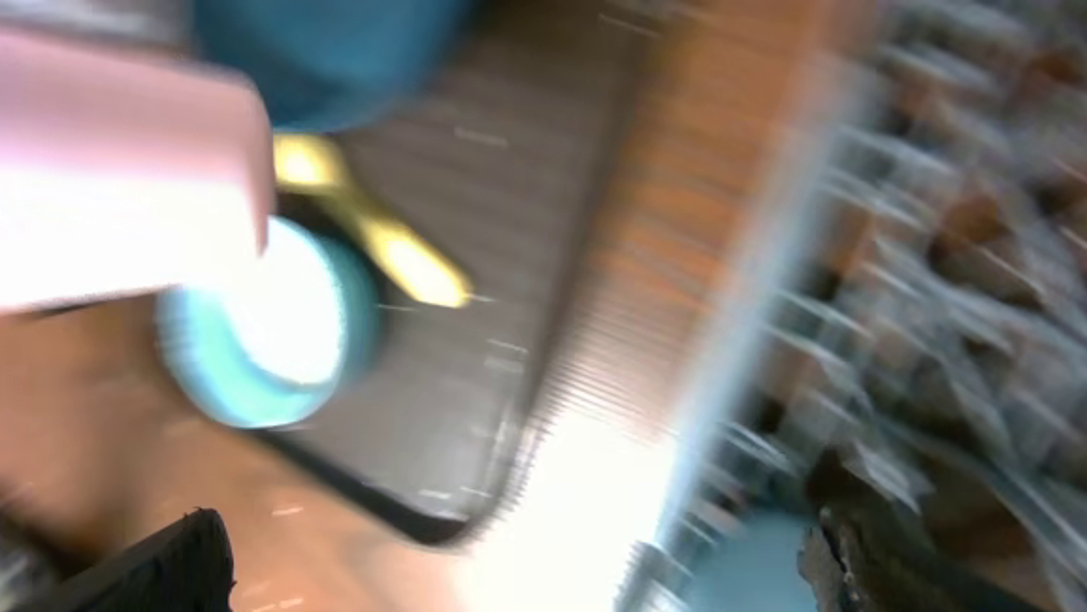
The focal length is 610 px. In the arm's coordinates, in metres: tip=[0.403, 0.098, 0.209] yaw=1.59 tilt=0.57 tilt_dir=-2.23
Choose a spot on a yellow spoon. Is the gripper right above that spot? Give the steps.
Yellow spoon: at (311, 168)
Going straight down, the gripper lands at: (713, 378)
Gap right in the image ≈ -0.232 m
Gap up in the image ≈ 0.111 m
Image right, in the arm's axes = (cos(yaw), sin(yaw)) = (cos(1.59), sin(1.59)) = (-0.019, 1.000)
Image up, in the arm's axes = (-sin(yaw), cos(yaw)) = (-1.000, -0.019)
Move = gap right × image right + gap up × image up = -0.232 × (-0.019, 1.000) + 0.111 × (-1.000, -0.019) = (-0.107, -0.234) m
Target = tip + move = (0.403, 0.098) + (-0.107, -0.234) = (0.296, -0.136) m
Length of the move = √((-0.107)² + (-0.234)²) = 0.257 m
Lined up (within 0.02 m)? 0.257 ≥ 0.02, so no
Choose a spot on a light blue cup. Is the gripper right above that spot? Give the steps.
Light blue cup: at (240, 394)
Going straight down, the gripper lands at: (713, 378)
Gap right in the image ≈ -0.270 m
Gap up in the image ≈ -0.025 m
Image right, in the arm's axes = (cos(yaw), sin(yaw)) = (cos(1.59), sin(1.59)) = (-0.019, 1.000)
Image up, in the arm's axes = (-sin(yaw), cos(yaw)) = (-1.000, -0.019)
Move = gap right × image right + gap up × image up = -0.270 × (-0.019, 1.000) + (-0.025) × (-1.000, -0.019) = (0.030, -0.270) m
Target = tip + move = (0.403, 0.098) + (0.030, -0.270) = (0.433, -0.172) m
Length of the move = √(0.030² + (-0.270)²) = 0.272 m
Lined up (within 0.02 m)? 0.272 ≥ 0.02, so no
